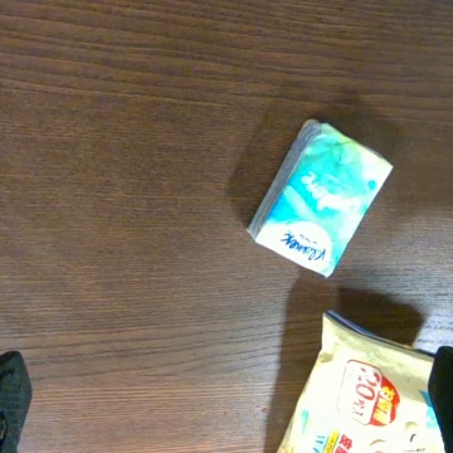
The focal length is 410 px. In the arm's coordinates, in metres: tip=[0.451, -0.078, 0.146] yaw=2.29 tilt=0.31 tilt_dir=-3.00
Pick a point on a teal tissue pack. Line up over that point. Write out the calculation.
Teal tissue pack: pixel (334, 171)
Spot straight below the gripper: (187, 232)
Offset right in the picture ~ 0.078 m
Offset up in the picture ~ 0.038 m
Picture right, in the arm's axes = (cos(yaw), sin(yaw)) = (cos(2.29), sin(2.29)) = (-0.659, 0.752)
Picture up, in the arm's axes = (-sin(yaw), cos(yaw)) = (-0.752, -0.659)
Move = offset right * picture right + offset up * picture up = 0.078 * (-0.659, 0.752) + 0.038 * (-0.752, -0.659) = (-0.080, 0.034) m
Goal = tip + move = (0.451, -0.078) + (-0.080, 0.034) = (0.371, -0.044) m
Length of the move = sqrt((-0.080)**2 + 0.034**2) = 0.087 m
Lined up already (within 0.02 m)? 0.087 >= 0.02, so no
